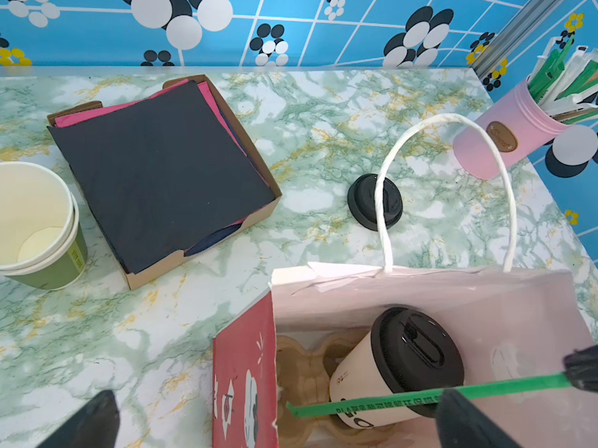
The brown box seen at (176, 259) doesn't move. Which way, right or left, does the black lid seen at (419, 362) need to travel in the image to reach it?
A. right B. left
B

Considering only the image's vertical axis, to reach the brown box seen at (176, 259), which way does the black lid seen at (419, 362) need to move?
A. up B. down
A

